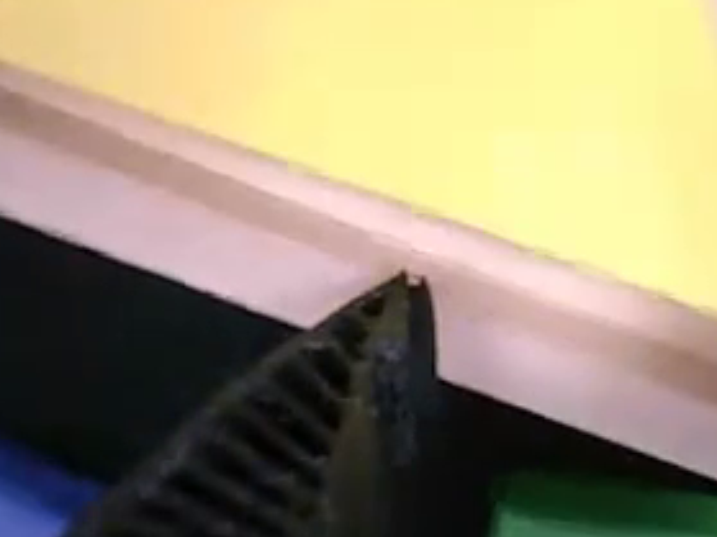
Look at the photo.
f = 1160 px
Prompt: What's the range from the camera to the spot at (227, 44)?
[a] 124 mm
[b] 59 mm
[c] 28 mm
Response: a

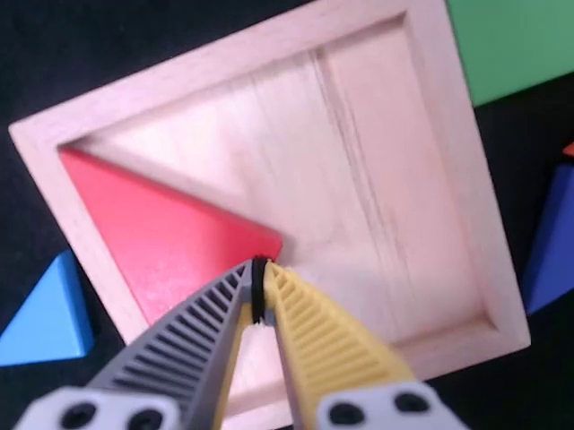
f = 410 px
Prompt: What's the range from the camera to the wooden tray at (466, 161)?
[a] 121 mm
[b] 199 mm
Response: a

